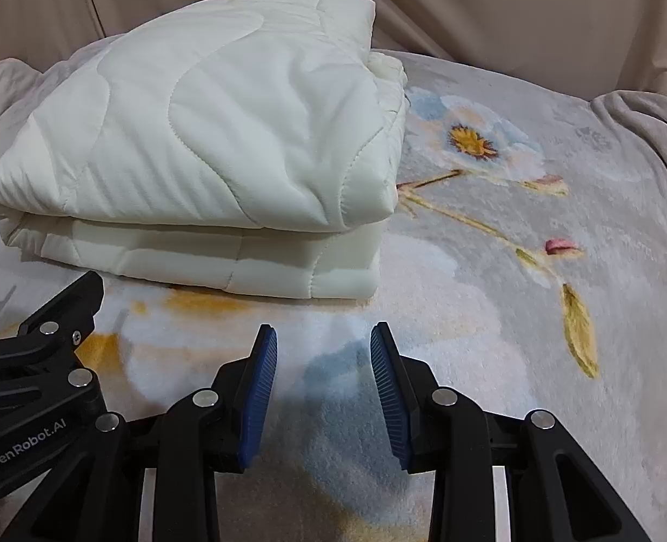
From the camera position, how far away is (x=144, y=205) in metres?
0.12

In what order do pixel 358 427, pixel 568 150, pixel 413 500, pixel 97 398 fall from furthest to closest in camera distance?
pixel 568 150, pixel 358 427, pixel 413 500, pixel 97 398

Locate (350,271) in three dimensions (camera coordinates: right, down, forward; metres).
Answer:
(0.008, 0.000, 0.151)

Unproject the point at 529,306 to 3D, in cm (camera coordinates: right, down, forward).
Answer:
(11.3, 2.2, 17.0)

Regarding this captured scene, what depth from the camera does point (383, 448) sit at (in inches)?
4.56

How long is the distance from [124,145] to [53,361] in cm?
9.5

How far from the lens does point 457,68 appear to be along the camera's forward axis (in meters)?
0.41

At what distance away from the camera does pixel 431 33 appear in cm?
40.6

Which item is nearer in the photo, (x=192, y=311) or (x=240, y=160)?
(x=240, y=160)

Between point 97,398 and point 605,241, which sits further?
point 605,241

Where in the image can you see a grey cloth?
(655,132)

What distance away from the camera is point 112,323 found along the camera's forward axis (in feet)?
0.47

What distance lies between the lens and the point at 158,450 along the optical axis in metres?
0.06

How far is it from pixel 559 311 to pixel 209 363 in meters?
0.19

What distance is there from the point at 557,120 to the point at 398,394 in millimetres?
471

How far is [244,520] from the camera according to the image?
91 millimetres

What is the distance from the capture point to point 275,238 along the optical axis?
0.15 m

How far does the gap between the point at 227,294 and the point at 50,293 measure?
11.3 cm
